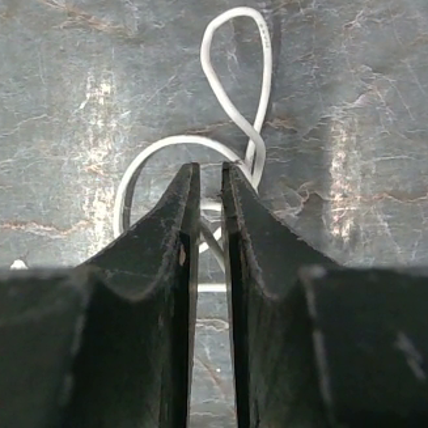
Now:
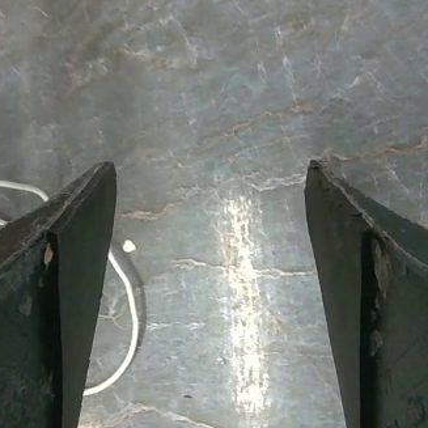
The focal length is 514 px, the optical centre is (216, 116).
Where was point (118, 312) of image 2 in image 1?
hidden
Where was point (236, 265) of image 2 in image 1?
hidden
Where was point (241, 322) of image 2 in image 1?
hidden
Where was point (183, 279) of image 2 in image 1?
hidden
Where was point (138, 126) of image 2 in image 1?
[40, 106]
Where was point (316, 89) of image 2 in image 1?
[304, 101]
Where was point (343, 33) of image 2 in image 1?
[353, 31]
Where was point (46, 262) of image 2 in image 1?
on the gripper
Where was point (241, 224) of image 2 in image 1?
hidden
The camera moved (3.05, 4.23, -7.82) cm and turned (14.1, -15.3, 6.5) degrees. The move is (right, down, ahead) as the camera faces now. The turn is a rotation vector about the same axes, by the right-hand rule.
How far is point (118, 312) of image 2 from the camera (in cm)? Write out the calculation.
Match in image 1: hidden, so can't triangulate
Depth ≈ 25.7 cm
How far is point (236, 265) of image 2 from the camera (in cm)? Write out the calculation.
Match in image 1: hidden, so can't triangulate
Depth ≈ 23.7 cm
